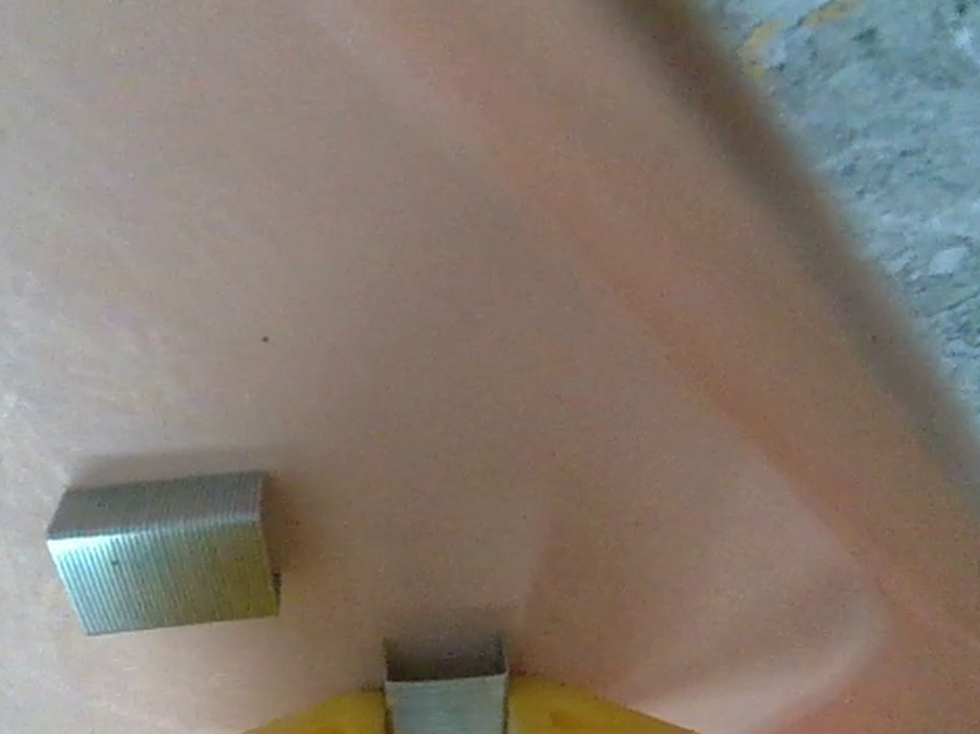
Query: Is the small grey staple block located at 151,555 more than 30 millimetres in width?
Result: nope
Query: Can you tell how far the small grey staple block located at 151,555 is from the camera? [mm] A rough figure will do. Write numbers in words.
Result: sixty-nine millimetres
